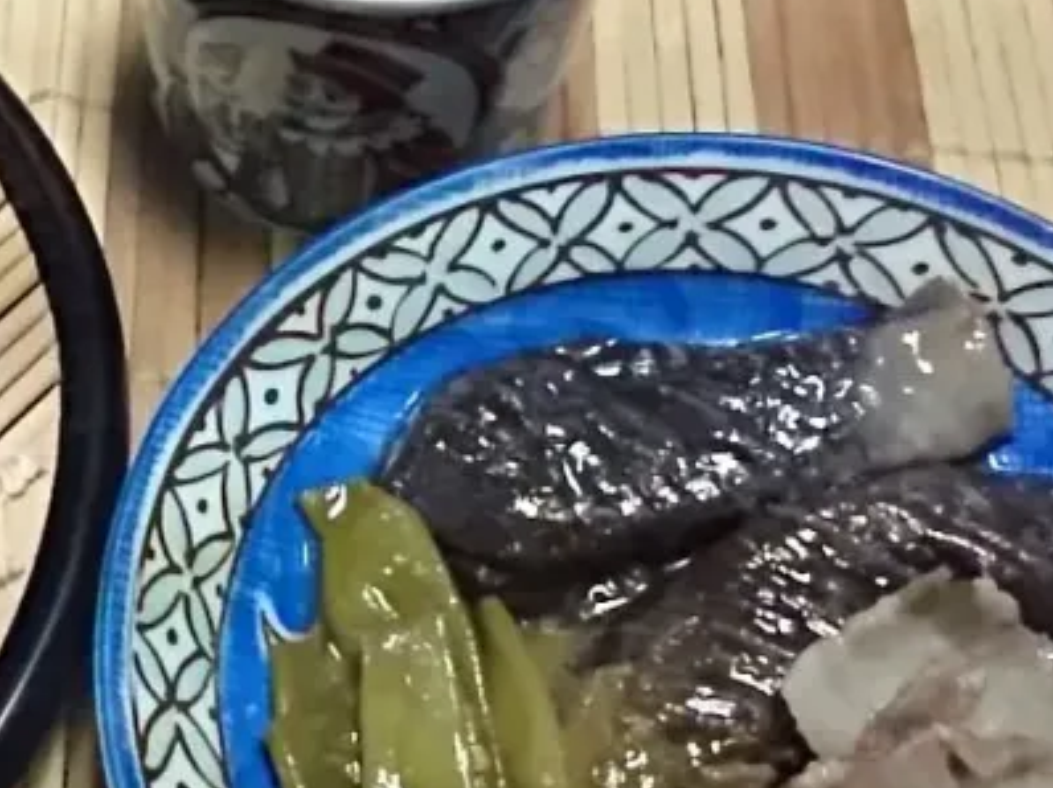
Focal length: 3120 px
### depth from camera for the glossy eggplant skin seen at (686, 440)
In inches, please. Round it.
The camera is 19 in from the glossy eggplant skin seen at (686, 440).

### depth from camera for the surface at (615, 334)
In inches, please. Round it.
The camera is 20 in from the surface at (615, 334).

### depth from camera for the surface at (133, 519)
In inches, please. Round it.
The camera is 19 in from the surface at (133, 519).

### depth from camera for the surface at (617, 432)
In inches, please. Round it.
The camera is 19 in from the surface at (617, 432).

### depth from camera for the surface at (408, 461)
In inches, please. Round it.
The camera is 19 in from the surface at (408, 461).

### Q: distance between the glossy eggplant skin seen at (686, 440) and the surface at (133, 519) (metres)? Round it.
0.09 m

